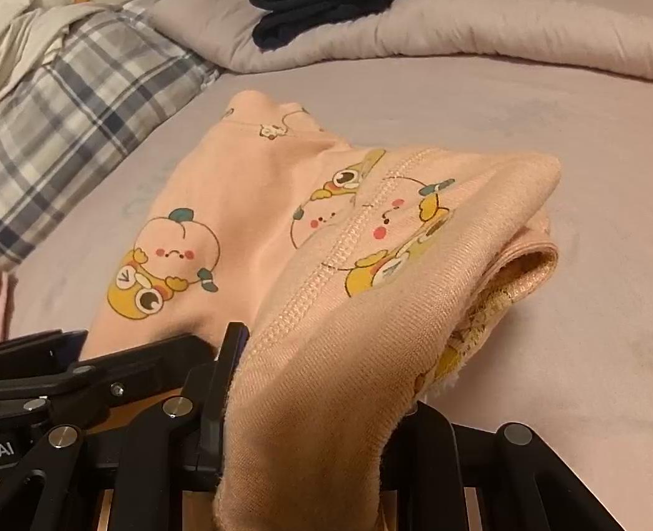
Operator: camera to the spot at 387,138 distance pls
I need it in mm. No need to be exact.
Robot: 331 mm
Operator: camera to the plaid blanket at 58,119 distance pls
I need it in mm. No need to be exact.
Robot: 421 mm
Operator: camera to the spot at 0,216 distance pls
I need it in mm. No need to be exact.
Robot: 376 mm
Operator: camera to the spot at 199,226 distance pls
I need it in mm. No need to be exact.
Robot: 164 mm
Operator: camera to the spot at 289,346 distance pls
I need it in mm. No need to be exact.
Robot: 92 mm
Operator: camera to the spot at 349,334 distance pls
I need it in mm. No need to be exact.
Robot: 85 mm
